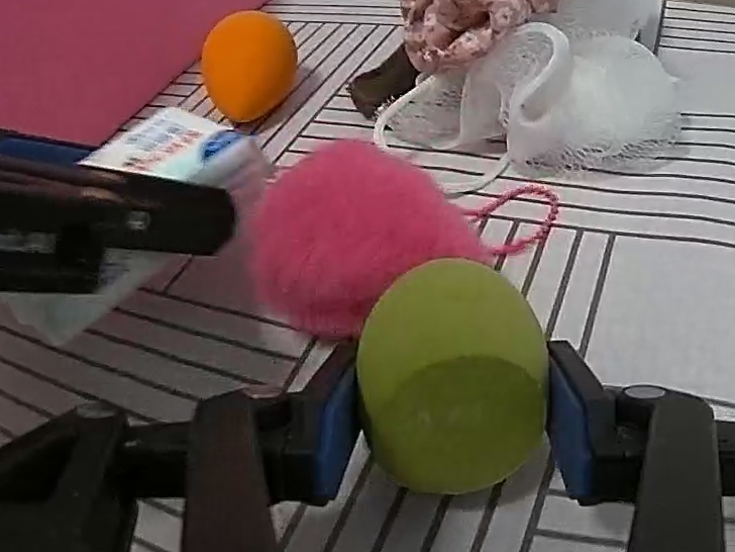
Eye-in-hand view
| breadth of the green egg-shaped sponge (inches) | 1.3 |
